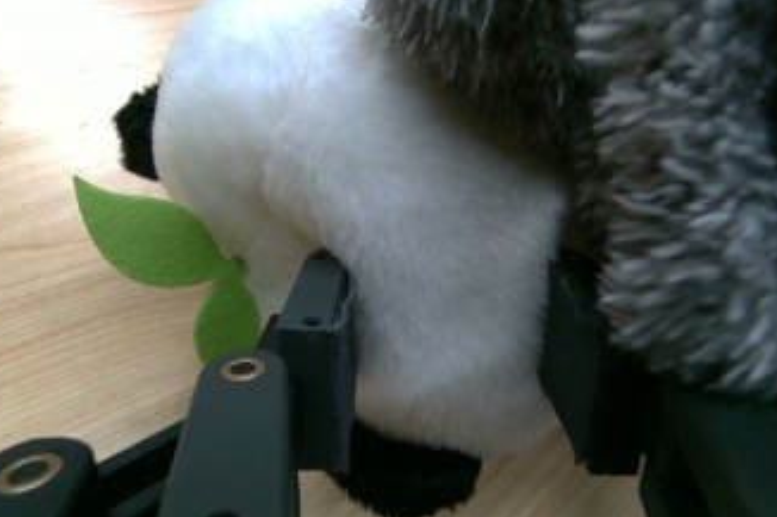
Q1. After trading the spots of the green felt leaf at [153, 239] and the white plush, which way would the green felt leaf have moved in the picture, right or left?
1) left
2) right
A1. 2) right

Q2. If the items were numbered upward starting from the bottom of the picture, which of the white plush or the green felt leaf gets the smaller number?
1) the green felt leaf
2) the white plush
A2. 1) the green felt leaf

Q3. Suppose the white plush and the green felt leaf swapped positions. From the camera's view, which side of the green felt leaf would the white plush sit on, right or left?
1) right
2) left
A3. 2) left

